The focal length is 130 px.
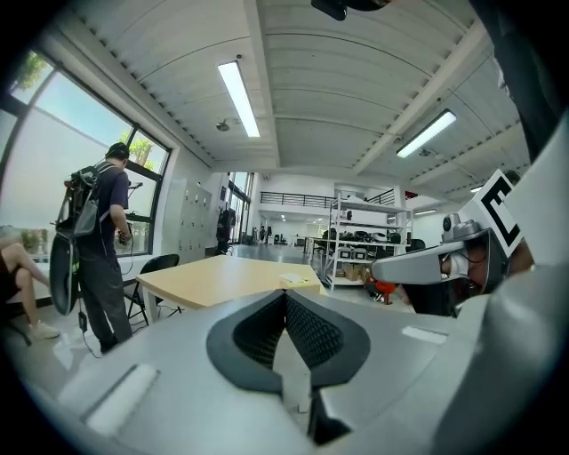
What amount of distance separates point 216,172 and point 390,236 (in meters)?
4.55

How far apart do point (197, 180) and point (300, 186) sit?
137.96 inches

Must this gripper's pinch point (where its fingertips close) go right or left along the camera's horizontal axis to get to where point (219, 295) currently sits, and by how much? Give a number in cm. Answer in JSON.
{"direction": "left", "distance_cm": 29.1}

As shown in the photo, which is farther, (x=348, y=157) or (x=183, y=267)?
(x=348, y=157)

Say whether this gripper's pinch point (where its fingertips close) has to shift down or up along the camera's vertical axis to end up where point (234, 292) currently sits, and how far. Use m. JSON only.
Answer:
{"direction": "down", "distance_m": 0.262}

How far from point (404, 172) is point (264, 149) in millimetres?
3381

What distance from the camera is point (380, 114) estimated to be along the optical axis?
129.4 cm

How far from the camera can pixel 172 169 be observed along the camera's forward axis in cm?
190.8

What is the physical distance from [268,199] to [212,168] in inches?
93.09

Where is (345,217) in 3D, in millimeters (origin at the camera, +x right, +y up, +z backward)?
(1197, 154, -2517)

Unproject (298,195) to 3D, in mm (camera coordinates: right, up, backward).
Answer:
(507, 1126, -4940)

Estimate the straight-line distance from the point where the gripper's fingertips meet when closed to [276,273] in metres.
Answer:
0.92

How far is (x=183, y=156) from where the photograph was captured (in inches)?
81.84

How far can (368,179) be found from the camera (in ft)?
9.56

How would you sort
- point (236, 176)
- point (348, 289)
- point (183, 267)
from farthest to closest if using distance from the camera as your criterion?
point (236, 176) → point (348, 289) → point (183, 267)

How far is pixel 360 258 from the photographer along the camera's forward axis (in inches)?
98.30

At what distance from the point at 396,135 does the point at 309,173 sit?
1922 millimetres

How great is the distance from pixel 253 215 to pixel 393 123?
4.63 metres

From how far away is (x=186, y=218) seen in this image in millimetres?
2010

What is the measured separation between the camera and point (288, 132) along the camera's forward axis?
2038 mm

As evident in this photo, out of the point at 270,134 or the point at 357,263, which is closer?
the point at 270,134

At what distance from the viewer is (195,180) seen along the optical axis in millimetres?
2569

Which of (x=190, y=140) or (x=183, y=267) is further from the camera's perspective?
(x=190, y=140)

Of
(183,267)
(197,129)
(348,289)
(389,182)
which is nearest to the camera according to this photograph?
(183,267)

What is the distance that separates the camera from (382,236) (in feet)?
8.05

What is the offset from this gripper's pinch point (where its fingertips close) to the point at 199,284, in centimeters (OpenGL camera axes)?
(-42.9, -24.3, -45.8)

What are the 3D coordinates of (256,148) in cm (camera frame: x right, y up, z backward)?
(-59.1, 160.1, -256.7)
